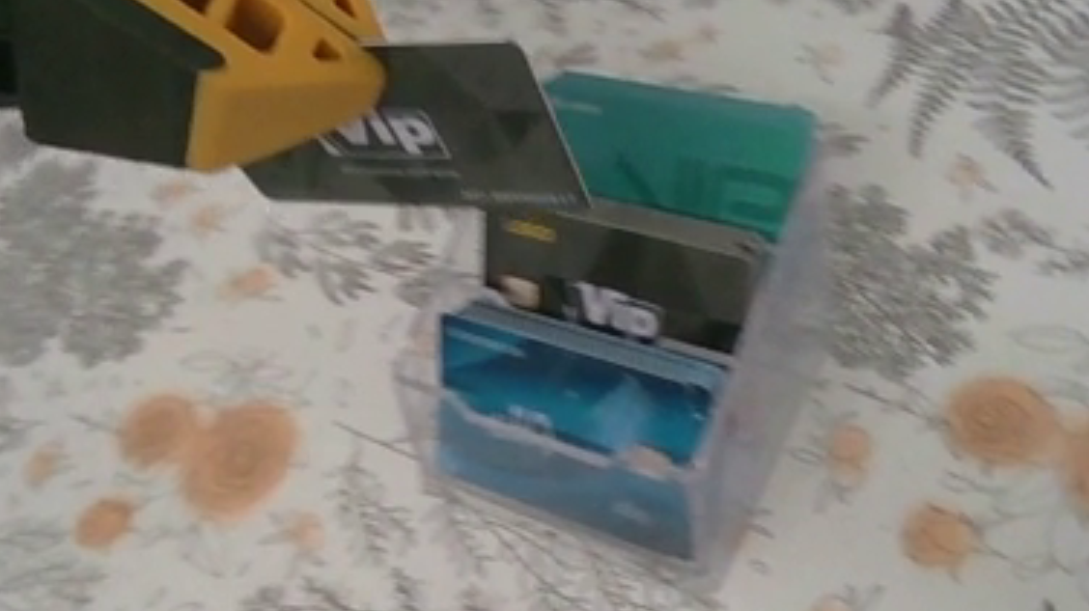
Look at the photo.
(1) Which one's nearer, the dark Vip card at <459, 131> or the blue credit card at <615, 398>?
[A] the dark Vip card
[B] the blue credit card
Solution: A
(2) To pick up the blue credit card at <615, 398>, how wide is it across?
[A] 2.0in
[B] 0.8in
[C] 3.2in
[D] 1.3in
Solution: D
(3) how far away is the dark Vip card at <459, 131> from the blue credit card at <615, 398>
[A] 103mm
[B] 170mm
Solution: A
